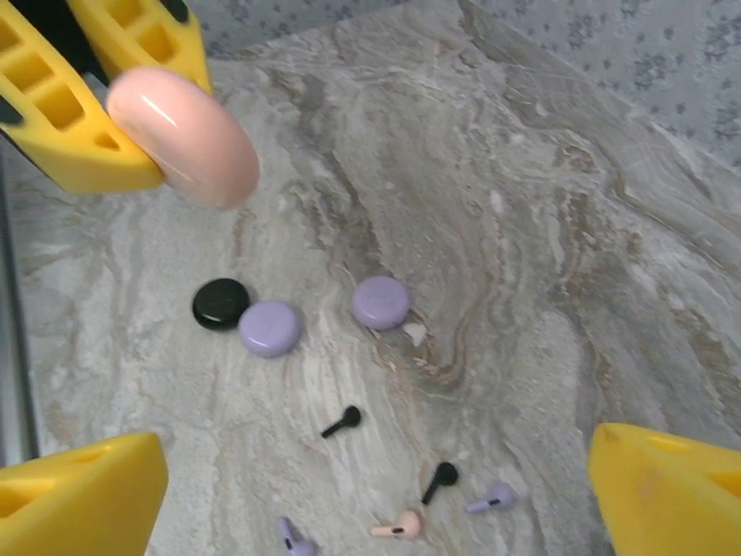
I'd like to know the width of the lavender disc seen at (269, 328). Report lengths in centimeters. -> 4.8
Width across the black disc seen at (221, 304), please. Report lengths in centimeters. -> 4.4
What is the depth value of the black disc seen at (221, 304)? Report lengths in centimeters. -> 38.1
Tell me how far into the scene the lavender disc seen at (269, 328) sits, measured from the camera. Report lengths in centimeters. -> 36.6
